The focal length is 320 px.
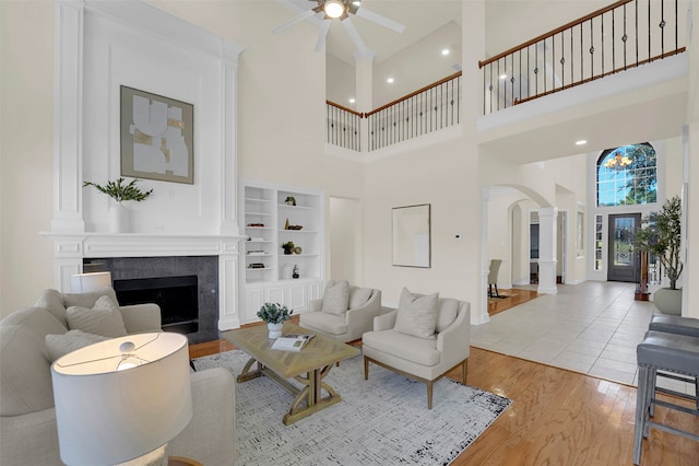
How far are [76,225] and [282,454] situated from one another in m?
3.66

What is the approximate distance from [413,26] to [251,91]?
13.2ft

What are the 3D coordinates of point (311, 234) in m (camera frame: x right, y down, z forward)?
(-0.79, 0.03, 6.76)

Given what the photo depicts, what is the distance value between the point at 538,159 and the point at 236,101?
561 cm

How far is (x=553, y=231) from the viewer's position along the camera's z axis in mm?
8430

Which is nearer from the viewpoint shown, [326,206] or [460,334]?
[460,334]

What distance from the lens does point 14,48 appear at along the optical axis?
368 cm

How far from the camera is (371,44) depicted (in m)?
7.70

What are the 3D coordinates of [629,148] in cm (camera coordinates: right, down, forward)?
(909, -275, 1044)

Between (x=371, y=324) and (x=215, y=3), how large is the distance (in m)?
5.55

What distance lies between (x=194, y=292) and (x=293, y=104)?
12.6ft

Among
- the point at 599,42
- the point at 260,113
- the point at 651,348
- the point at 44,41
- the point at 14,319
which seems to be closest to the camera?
the point at 14,319

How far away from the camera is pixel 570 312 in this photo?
6.25m

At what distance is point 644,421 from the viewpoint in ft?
6.80

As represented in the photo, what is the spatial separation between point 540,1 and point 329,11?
536 cm

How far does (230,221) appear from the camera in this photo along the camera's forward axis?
16.9 feet

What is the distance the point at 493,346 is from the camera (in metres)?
4.31

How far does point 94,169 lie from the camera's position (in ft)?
13.5

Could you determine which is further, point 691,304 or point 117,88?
point 117,88

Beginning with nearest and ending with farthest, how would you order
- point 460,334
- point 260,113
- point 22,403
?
1. point 22,403
2. point 460,334
3. point 260,113

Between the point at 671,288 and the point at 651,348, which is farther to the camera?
the point at 671,288

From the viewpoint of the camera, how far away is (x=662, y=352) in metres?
1.92

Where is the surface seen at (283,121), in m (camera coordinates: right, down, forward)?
(-1.24, -2.08, 6.04)
